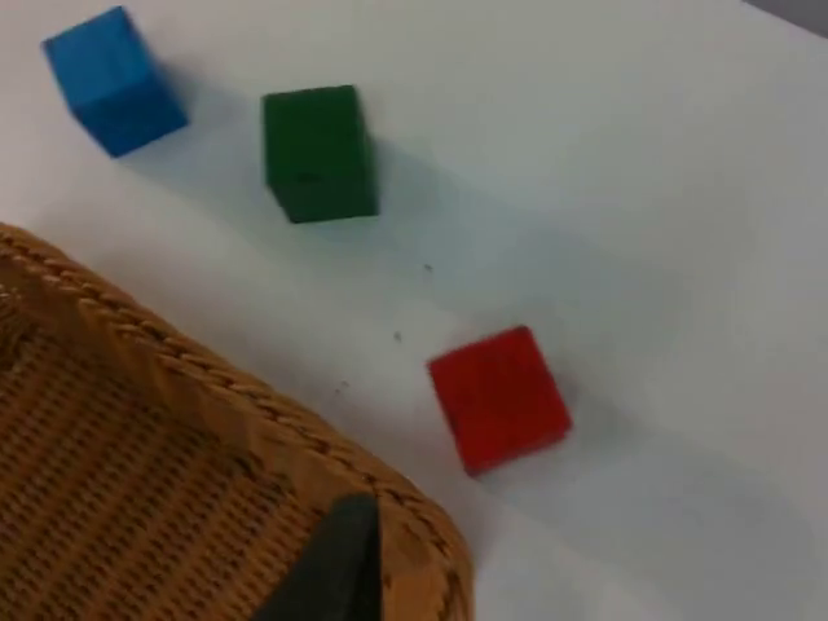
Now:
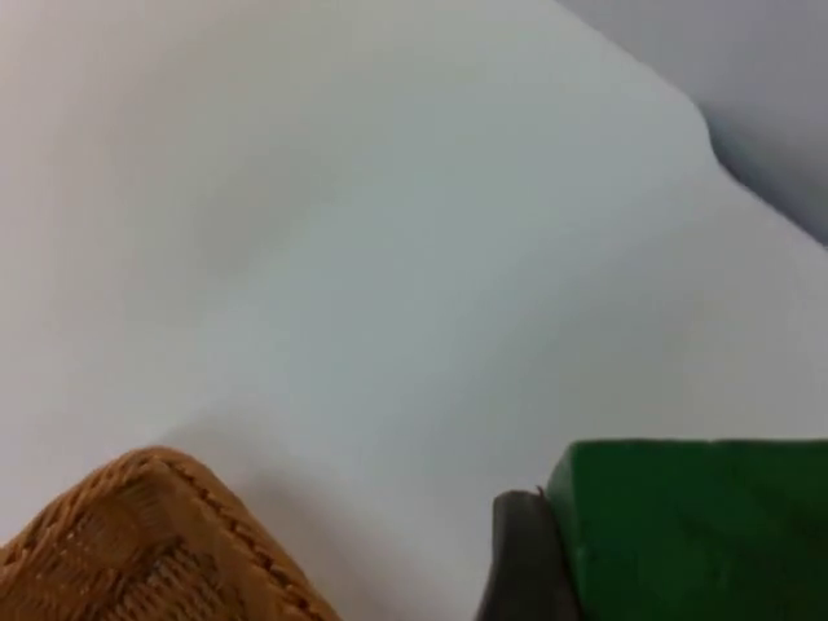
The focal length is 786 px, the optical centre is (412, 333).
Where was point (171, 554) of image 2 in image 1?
[30, 340]
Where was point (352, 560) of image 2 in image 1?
[204, 307]
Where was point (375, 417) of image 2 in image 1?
[203, 180]
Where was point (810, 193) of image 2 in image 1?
out of view
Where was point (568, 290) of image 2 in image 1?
[368, 25]
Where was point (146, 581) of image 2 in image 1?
[9, 365]
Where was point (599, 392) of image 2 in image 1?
[411, 109]
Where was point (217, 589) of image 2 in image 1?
[77, 355]
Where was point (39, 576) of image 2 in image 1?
out of view
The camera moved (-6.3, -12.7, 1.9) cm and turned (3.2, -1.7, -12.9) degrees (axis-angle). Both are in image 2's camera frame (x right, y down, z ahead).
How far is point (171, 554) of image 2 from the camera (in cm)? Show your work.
Match in image 1: (30, 340)
Lens distortion: small
With the camera's turn undone = (30, 340) rotated by (-3.2, 1.7, 12.9) degrees = (62, 301)
Disparity in y = 301 - 554 = -253 px
Pixels from centre = 301 - 333 = -32 px
Depth = (focal length · move down - pixels from centre · move ahead) / disparity = (786 · (-12.7) - (-32) · 1.9) / (-253) = (-9982.2 - (-60.8)) / (-253) = -9921.4 / (-253) = 39.2 cm
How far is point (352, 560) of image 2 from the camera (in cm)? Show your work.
Match in image 1: (204, 307)
Lens distortion: small
With the camera's turn undone = (204, 307) rotated by (-3.2, 1.7, 12.9) degrees = (235, 308)
Disparity in y = 308 - 560 = -252 px
Pixels from centre = 308 - 333 = -25 px
Depth = (focal length · move down - pixels from centre · move ahead) / disparity = (786 · (-12.7) - (-25) · 1.9) / (-252) = (-9982.2 - (-47.5)) / (-252) = -9934.7 / (-252) = 39.4 cm
